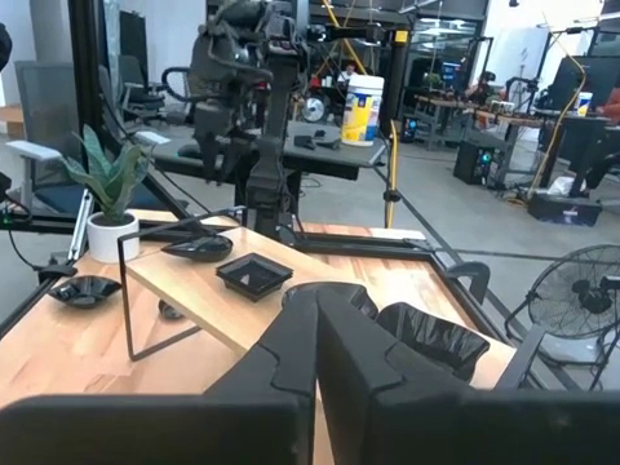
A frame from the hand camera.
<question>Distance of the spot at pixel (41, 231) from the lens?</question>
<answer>85.8cm.</answer>
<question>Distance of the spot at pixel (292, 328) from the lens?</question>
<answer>8.0cm.</answer>
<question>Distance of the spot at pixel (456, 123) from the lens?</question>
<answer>562.0cm.</answer>
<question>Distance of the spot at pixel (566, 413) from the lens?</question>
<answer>3.8cm.</answer>
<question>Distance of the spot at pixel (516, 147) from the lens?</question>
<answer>488.0cm.</answer>
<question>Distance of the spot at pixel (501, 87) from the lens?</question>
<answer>486.2cm.</answer>
